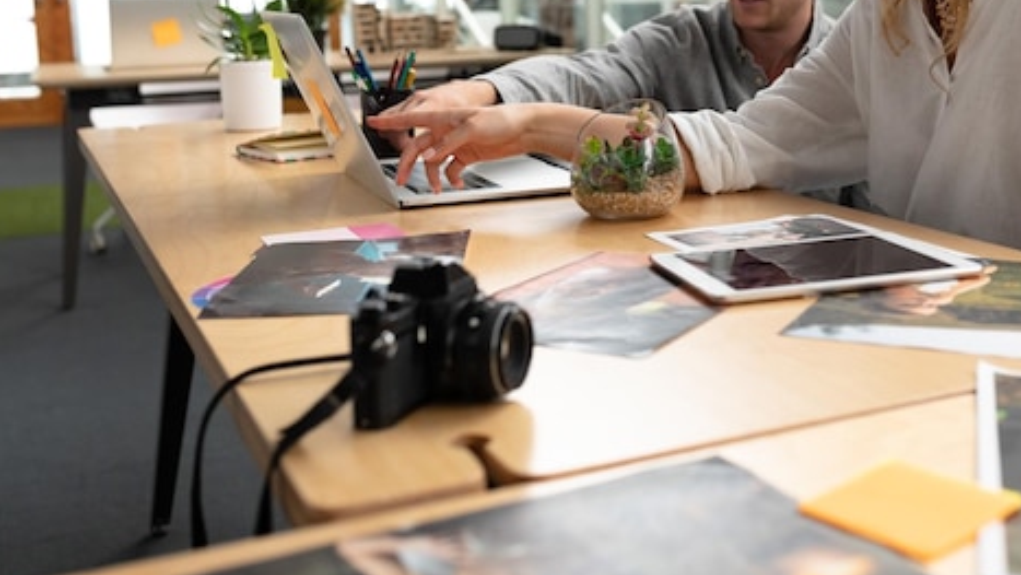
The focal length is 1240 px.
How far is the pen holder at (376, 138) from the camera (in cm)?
200.8
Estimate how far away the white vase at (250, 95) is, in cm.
258.4
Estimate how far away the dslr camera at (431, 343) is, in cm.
82.0
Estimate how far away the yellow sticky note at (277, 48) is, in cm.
238.7
